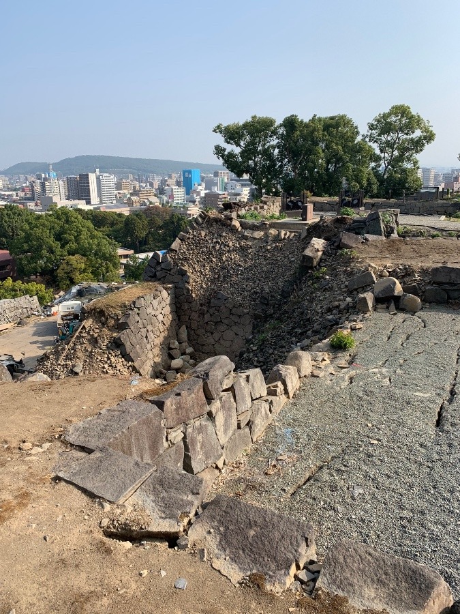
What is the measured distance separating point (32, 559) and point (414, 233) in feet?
54.9

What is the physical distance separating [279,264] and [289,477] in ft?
35.3

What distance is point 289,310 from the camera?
13578 mm

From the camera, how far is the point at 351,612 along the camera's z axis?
3.49 metres

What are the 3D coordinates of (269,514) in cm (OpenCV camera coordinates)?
(35, 185, 437)

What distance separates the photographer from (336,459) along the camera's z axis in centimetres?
599

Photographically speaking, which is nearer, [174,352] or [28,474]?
[28,474]

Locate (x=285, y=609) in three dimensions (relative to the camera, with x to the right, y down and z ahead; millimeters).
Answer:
(399, 2159, 3492)

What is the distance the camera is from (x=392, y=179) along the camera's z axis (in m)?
33.7

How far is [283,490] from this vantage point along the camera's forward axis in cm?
551

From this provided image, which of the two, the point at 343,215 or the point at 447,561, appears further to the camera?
the point at 343,215

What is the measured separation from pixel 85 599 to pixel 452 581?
2.92m

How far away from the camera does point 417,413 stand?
23.0 ft

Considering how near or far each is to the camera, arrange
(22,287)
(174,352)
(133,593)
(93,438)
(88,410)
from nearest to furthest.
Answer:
(133,593) → (93,438) → (88,410) → (174,352) → (22,287)

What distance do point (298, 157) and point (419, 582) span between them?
110ft

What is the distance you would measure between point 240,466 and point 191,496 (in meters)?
1.78

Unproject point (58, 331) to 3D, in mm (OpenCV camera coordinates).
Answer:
(-8985, 1301, 25578)

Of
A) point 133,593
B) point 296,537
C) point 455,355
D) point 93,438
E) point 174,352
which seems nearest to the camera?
point 133,593

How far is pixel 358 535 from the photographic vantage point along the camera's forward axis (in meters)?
4.65

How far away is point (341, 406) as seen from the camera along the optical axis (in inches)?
289

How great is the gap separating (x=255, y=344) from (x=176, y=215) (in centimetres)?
6260

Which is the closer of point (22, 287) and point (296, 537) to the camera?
point (296, 537)

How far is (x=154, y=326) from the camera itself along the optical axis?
14984 mm
